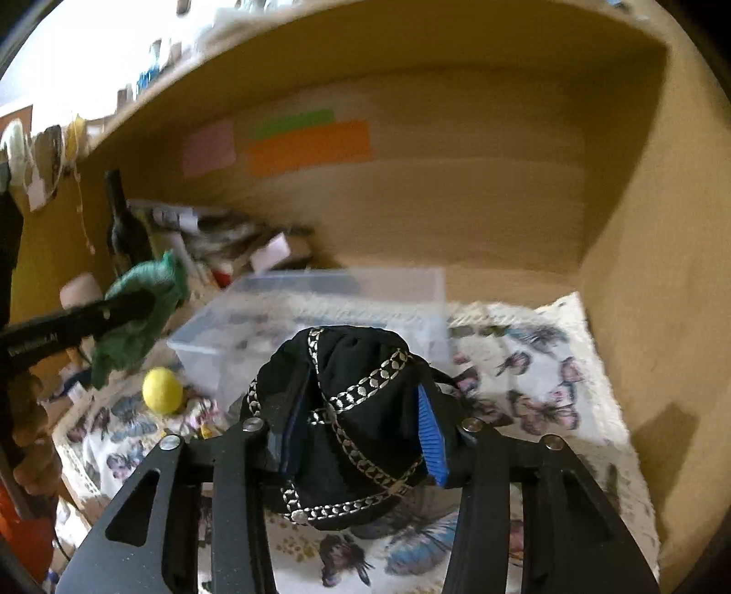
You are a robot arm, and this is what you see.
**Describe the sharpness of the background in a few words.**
Slightly soft and blurry

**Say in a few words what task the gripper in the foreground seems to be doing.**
Holding a bundled black cloth

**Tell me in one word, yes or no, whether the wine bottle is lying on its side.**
No

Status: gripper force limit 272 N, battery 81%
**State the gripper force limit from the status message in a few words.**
272 N

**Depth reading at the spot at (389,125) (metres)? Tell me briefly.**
I'd estimate 0.324 m.

